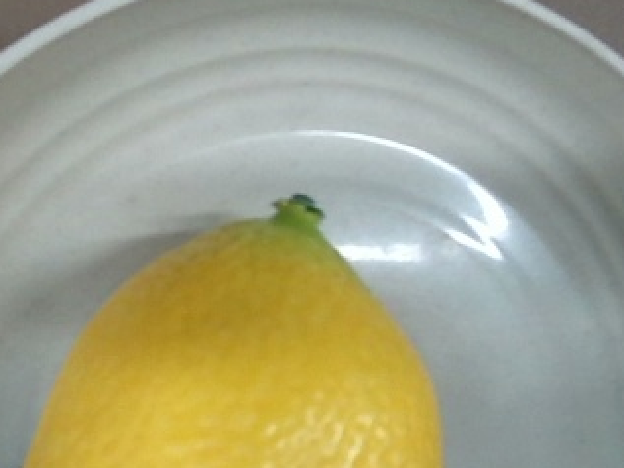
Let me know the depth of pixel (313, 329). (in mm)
Close to 106 millimeters.
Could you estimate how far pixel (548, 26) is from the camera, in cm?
Approximately 14.3 centimeters.
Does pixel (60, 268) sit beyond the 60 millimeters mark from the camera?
yes
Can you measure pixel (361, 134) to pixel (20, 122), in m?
About 0.065 meters, straight-line.
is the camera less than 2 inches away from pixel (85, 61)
no
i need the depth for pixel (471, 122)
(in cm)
I'd say 15.6 centimeters.
